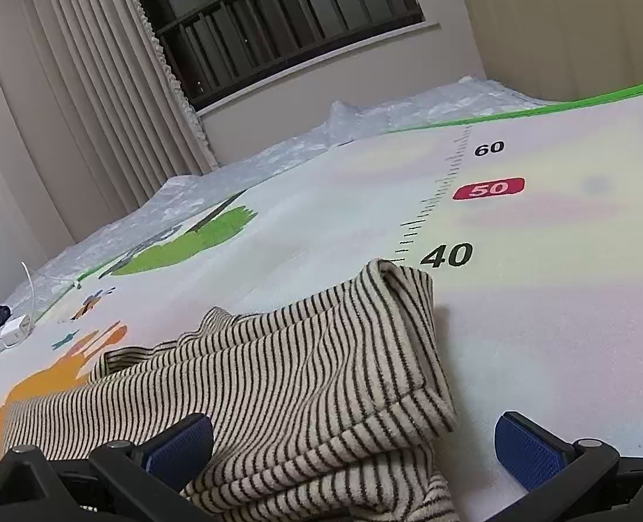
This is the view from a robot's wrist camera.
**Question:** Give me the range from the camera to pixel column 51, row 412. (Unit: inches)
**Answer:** roughly 7.4 in

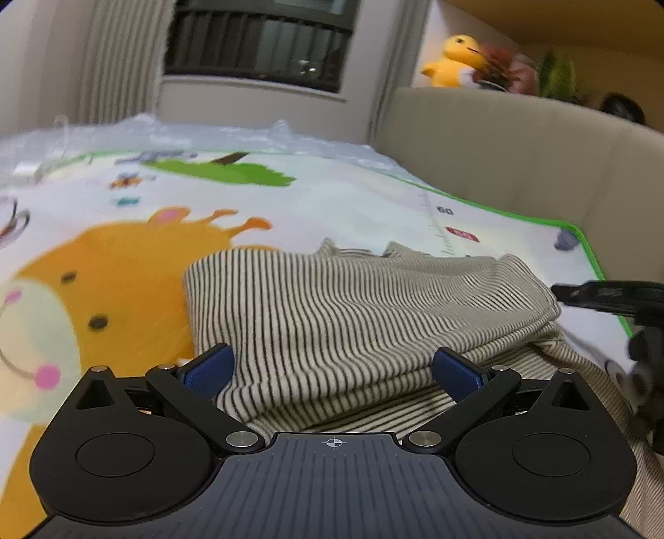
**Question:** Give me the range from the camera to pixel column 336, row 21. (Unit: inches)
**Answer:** roughly 64.5 in

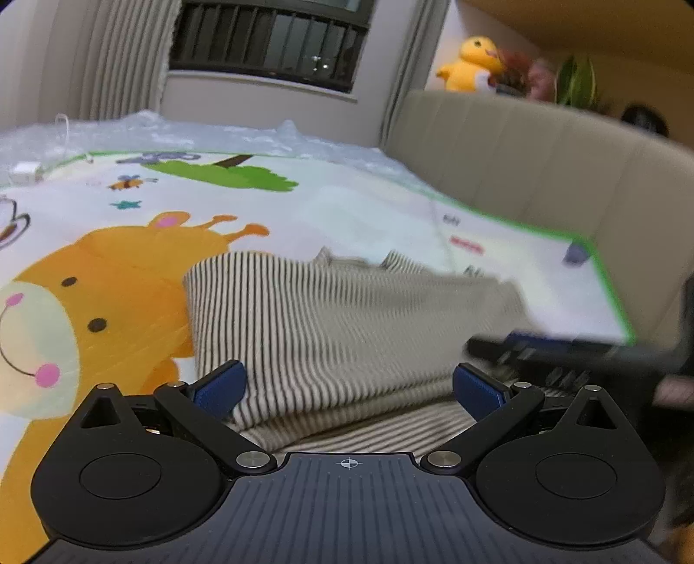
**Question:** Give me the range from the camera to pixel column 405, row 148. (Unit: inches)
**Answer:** roughly 45.2 in

